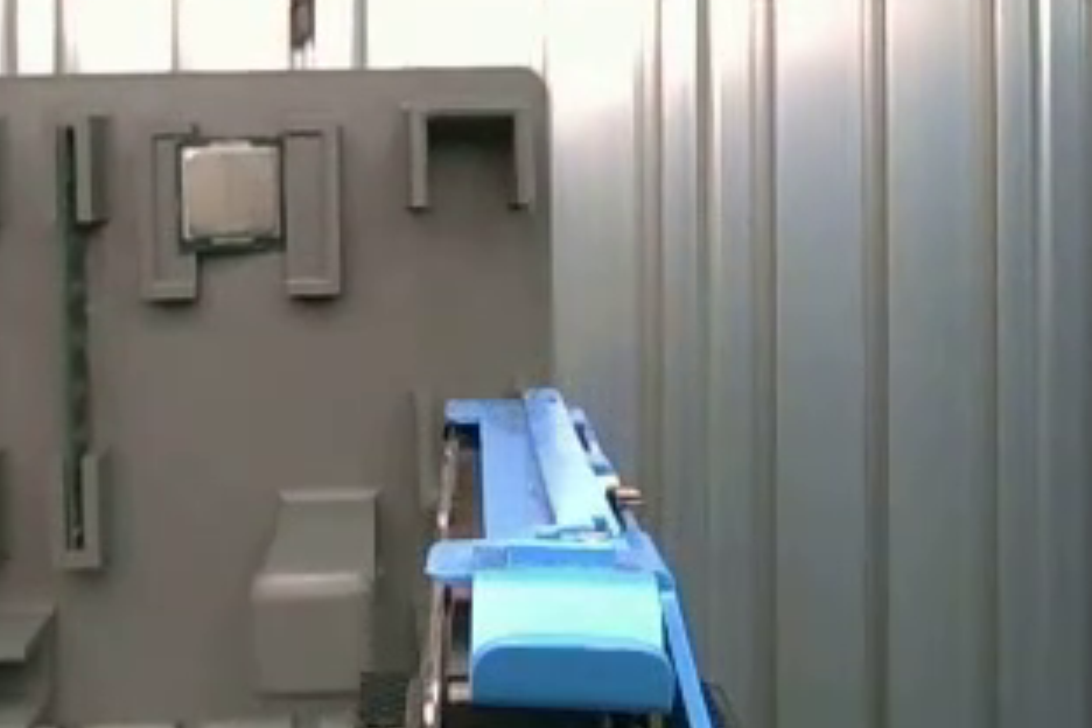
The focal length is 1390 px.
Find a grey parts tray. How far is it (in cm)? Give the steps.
Pixel: (218, 295)
Endpoints: (236, 76), (248, 713)
Size in the image = √((248 - 236)² + (713 - 76)²) = 637 px
True size ≈ 21.4 cm
Distance from the camera = focal length × true size / size in the image = 1390 × 21.4 / 637 = 46.7 cm
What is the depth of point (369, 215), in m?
0.47
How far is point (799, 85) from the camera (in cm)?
48.4
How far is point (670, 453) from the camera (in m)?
0.48
